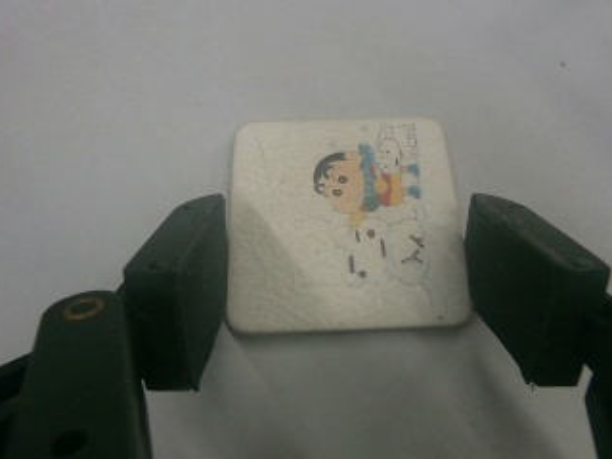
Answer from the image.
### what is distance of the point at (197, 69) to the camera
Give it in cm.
12.6

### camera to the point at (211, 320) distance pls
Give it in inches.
3.1

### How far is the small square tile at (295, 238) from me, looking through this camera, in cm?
10.0

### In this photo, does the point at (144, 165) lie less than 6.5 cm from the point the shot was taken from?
No.

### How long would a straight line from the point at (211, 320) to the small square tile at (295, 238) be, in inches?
1.2

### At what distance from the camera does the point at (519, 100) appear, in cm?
12.1

